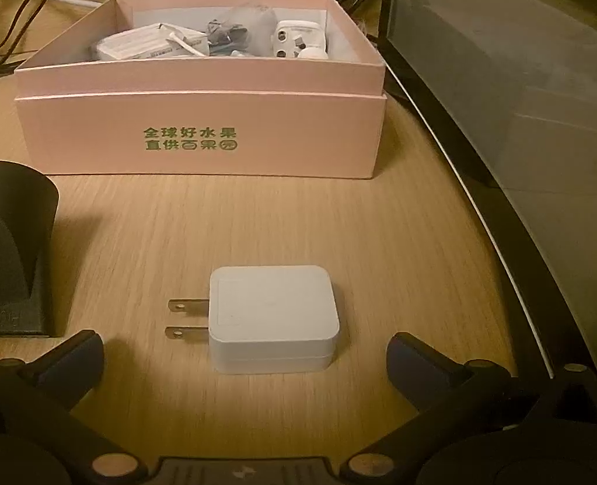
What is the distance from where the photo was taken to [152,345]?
0.15 m

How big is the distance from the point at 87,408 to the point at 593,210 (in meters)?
0.18

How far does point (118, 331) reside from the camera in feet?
0.50

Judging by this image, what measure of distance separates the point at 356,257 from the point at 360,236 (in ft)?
0.05

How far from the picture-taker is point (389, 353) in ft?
0.46

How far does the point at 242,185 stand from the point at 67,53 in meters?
0.15

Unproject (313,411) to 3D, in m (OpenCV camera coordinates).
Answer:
(0.006, 0.057, 0.139)

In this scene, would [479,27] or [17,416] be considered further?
[479,27]

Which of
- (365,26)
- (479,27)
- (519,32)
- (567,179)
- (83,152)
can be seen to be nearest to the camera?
(567,179)

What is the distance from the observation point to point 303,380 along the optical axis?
0.15m

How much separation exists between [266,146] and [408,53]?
0.15 metres

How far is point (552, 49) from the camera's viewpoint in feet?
0.44

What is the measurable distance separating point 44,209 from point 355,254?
0.14 metres

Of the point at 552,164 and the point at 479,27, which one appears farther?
the point at 479,27

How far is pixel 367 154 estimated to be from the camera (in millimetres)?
226

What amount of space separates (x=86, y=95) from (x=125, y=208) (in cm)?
6.2

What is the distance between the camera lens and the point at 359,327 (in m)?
0.17

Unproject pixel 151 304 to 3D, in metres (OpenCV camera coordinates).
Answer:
(-0.058, 0.025, 0.165)

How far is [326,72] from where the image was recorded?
196 millimetres

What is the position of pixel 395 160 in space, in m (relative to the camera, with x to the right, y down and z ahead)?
(0.060, -0.049, 0.256)

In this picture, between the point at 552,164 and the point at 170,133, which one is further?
the point at 170,133

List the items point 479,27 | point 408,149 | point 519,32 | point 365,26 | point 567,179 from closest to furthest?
point 567,179
point 519,32
point 479,27
point 408,149
point 365,26

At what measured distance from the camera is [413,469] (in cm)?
5.8
